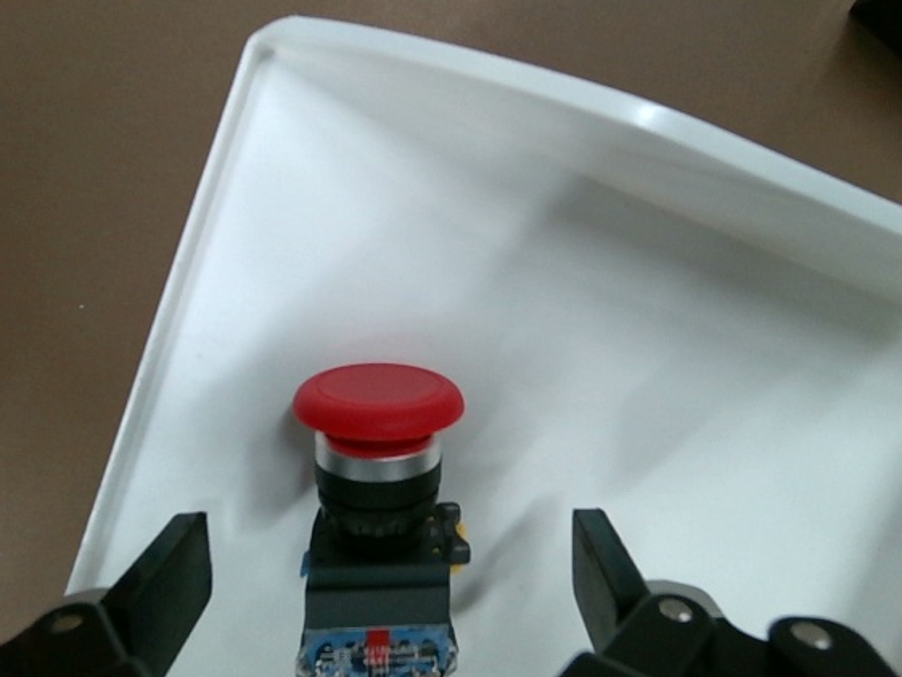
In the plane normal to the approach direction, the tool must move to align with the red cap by 0.1 cm to the left and 3.8 cm up.
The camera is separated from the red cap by 13.6 cm.
